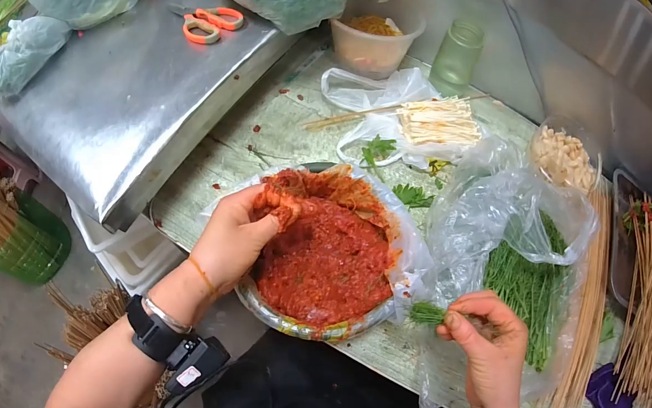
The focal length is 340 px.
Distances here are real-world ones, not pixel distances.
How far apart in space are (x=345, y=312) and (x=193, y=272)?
172 millimetres

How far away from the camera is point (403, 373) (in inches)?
15.05

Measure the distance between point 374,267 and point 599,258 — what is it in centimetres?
45.2

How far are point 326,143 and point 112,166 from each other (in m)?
0.31

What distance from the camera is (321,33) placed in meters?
0.64

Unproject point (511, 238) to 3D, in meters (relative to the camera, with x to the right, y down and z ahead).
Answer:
(0.241, 0.042, 0.392)

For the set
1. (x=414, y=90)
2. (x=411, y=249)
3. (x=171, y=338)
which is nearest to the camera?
(x=171, y=338)

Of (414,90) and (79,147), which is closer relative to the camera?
(79,147)

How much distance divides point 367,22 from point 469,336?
0.54m

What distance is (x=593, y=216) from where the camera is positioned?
343mm

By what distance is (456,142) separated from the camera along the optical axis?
0.51 metres

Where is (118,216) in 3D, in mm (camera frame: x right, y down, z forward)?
(-243, 12, 347)

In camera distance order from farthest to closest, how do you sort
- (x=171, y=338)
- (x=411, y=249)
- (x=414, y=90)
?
(x=414, y=90) > (x=411, y=249) > (x=171, y=338)

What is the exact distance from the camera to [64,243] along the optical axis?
93.2 centimetres

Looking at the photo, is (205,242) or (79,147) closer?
(205,242)

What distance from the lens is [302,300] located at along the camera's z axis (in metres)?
0.36

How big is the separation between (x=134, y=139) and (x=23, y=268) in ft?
2.98

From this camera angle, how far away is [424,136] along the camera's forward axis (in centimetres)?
49.8

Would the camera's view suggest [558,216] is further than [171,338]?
Yes

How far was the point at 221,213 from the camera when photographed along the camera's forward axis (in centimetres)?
30.6

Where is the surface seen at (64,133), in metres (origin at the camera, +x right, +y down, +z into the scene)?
(-0.365, -0.105, 0.371)

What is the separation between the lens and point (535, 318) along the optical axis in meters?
0.40

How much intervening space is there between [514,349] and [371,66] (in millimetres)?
468
